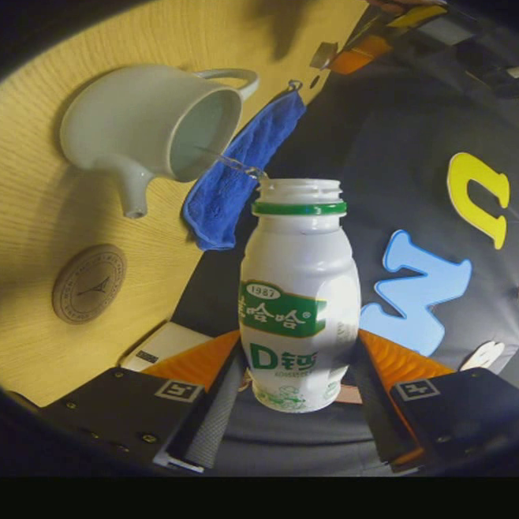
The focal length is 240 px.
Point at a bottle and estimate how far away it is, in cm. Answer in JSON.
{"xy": [300, 292], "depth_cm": 9.2}
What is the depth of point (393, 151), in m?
0.490
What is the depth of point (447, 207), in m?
0.492
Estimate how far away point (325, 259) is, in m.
0.093
